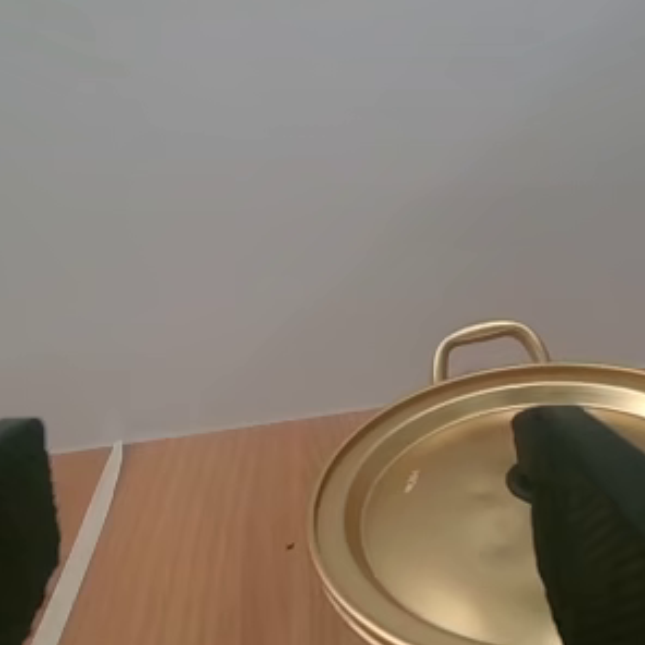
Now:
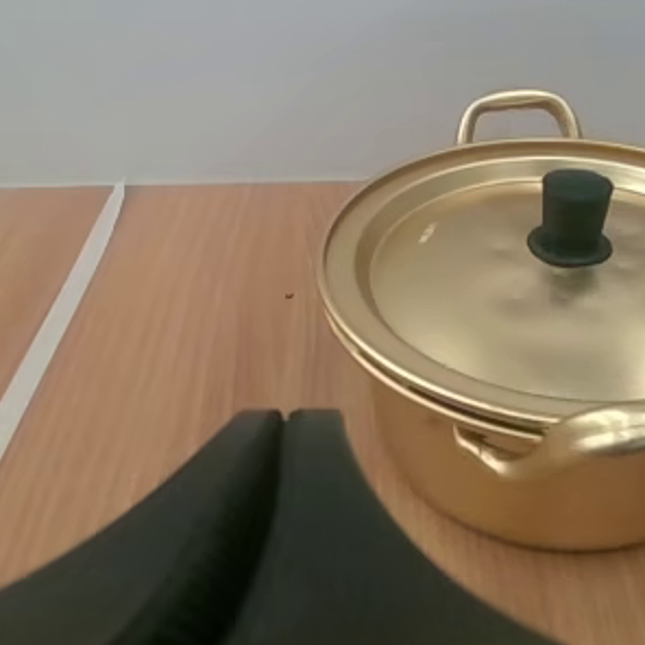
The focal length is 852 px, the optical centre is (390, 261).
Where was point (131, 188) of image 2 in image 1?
[129, 447]
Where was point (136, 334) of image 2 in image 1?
[141, 607]
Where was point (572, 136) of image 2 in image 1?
[540, 360]
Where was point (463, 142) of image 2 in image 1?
[438, 380]
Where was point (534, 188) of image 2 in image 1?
[508, 424]
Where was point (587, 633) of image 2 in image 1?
out of view
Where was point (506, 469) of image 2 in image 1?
out of view
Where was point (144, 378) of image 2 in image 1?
out of view
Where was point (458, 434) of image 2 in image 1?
out of view
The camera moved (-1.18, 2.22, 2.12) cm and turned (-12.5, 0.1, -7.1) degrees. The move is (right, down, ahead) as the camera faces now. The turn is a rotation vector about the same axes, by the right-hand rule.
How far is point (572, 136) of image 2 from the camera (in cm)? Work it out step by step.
Same point in image 1: (540, 360)
Lens distortion: small
Without the rotation = (540, 360) rotated by (12.5, -0.1, 7.1) degrees = (536, 192)
Shift in y = 192 - 136 = 56 px
Pixels from centre = 192 - 261 = -69 px
Depth = (focal length * move down - pixels from centre * move ahead) / shift = (852 * 2.22 - (-69) * 2.12) / 56 = (1891.44 - (-146.28)) / 56 = 2037.72 / 56 = 36.4 cm
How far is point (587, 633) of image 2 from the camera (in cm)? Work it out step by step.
Same point in image 1: out of view, so can't triangulate
Depth by eye ~ 25.0 cm
